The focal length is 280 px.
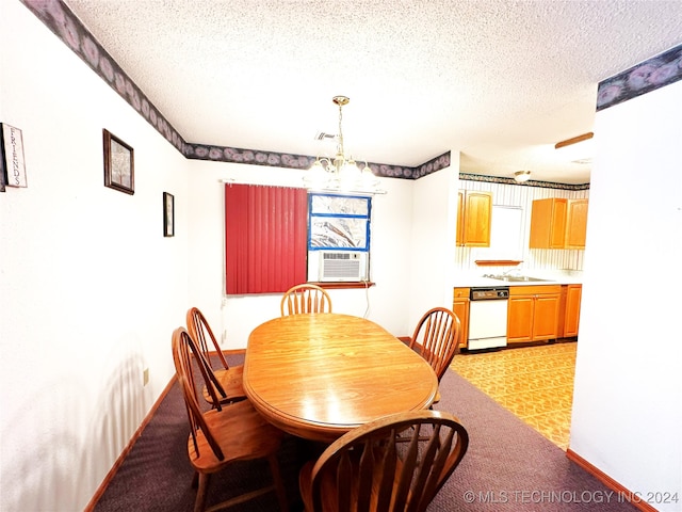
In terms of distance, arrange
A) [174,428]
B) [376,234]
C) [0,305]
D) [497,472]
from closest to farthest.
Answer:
[0,305], [497,472], [174,428], [376,234]

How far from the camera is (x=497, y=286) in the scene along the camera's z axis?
3389mm

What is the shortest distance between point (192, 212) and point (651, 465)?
3.89m

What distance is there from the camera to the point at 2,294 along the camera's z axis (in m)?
0.91

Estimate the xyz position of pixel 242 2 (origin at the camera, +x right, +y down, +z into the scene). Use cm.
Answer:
(-41, -105, 116)

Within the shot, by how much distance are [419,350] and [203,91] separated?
329 centimetres

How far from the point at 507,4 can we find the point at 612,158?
3.60 feet

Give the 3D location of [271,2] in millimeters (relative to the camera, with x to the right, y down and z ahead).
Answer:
(-288, -1044, 1155)

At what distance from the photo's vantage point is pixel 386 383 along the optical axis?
50.1 inches

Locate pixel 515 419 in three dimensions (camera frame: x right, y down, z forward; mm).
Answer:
(1328, 1247, 2135)

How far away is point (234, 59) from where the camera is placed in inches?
59.9

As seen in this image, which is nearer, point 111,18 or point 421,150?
point 111,18

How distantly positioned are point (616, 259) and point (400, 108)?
1.64 metres

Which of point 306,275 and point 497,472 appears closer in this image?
point 497,472

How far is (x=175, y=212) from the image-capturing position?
264 centimetres

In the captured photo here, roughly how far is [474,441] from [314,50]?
2581mm

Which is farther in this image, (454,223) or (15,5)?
(454,223)

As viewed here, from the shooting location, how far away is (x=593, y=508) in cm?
145

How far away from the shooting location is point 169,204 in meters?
2.44

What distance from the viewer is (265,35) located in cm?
134

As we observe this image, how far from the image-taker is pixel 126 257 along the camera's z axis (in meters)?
1.73

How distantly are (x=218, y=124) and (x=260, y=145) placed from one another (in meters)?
0.58

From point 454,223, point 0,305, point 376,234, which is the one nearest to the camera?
point 0,305
